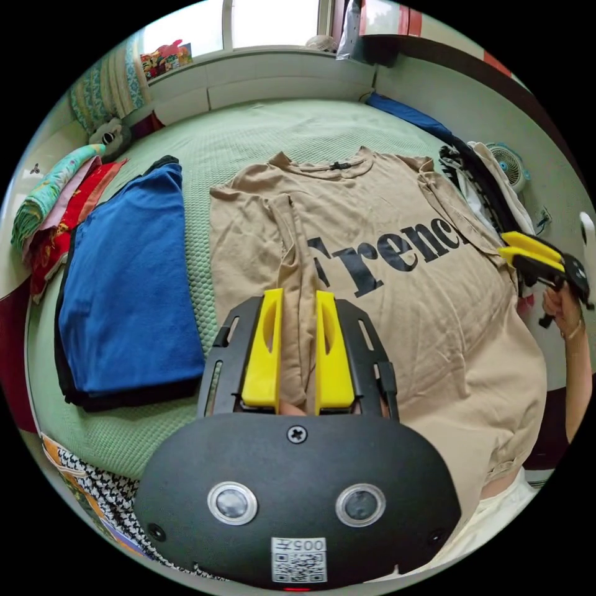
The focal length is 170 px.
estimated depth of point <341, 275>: 153 millimetres.
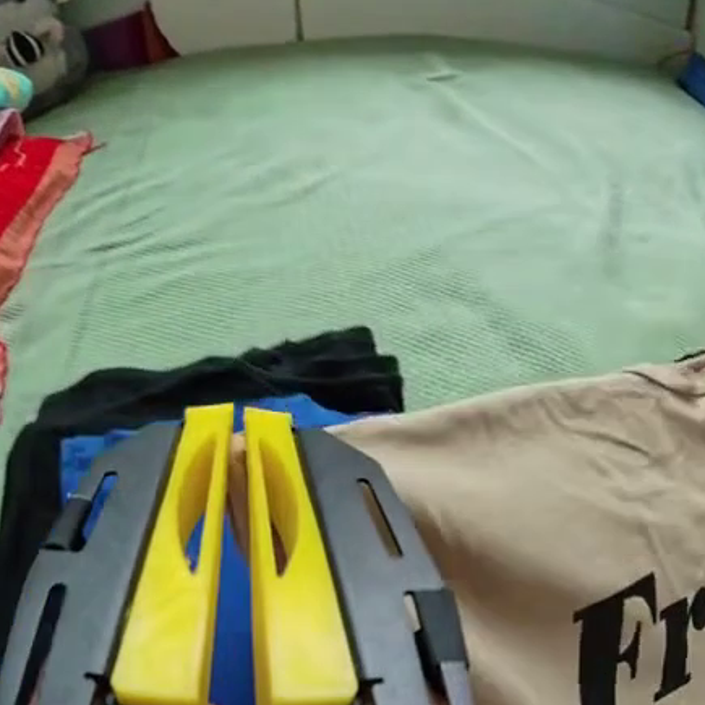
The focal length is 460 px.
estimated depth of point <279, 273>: 386 millimetres.
